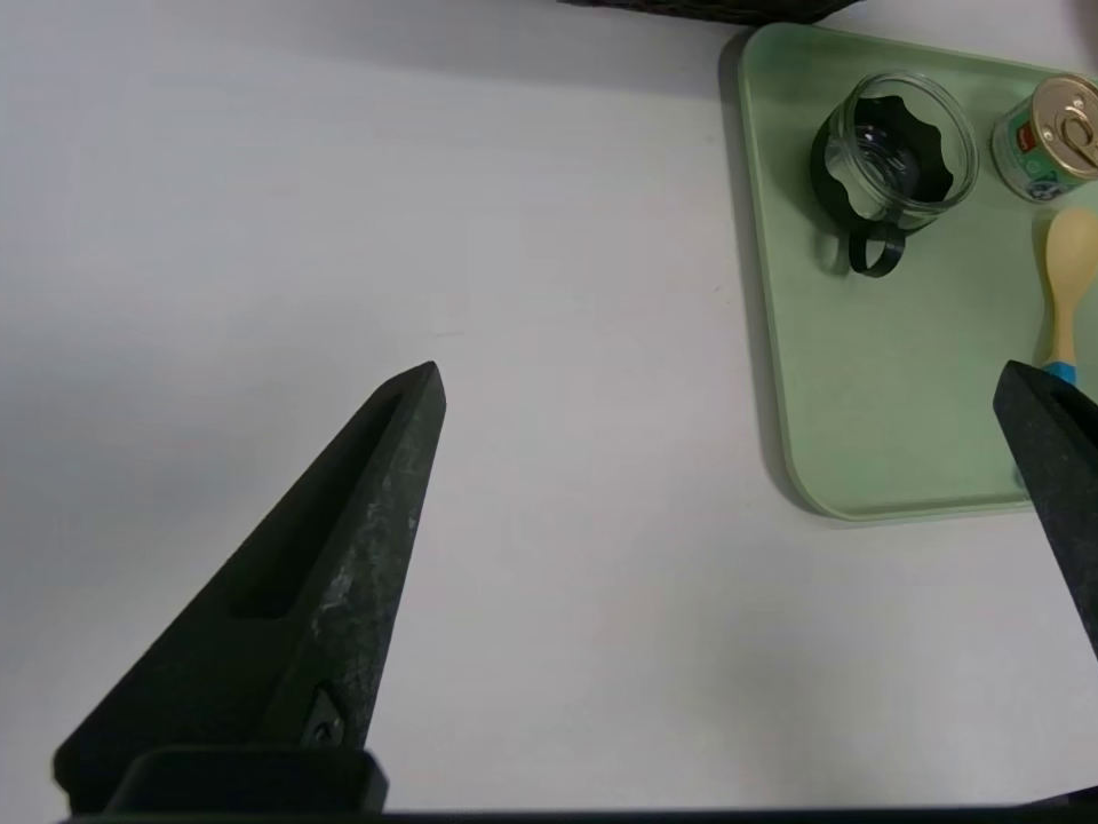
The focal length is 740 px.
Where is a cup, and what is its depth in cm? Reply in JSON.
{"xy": [897, 156], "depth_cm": 38.7}
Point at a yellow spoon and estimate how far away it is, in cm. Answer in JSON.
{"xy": [1074, 236], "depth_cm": 43.2}
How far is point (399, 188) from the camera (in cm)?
32.3
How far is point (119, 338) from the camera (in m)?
0.278
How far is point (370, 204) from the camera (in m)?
0.317
